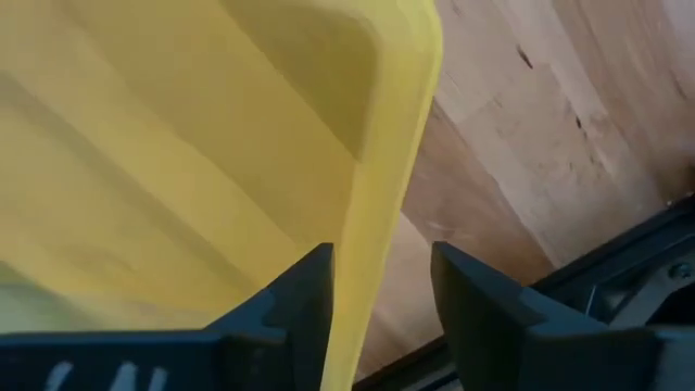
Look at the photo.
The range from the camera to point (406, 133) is 0.15 meters.
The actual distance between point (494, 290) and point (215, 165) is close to 0.13 meters.
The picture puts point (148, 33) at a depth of 0.14 meters.
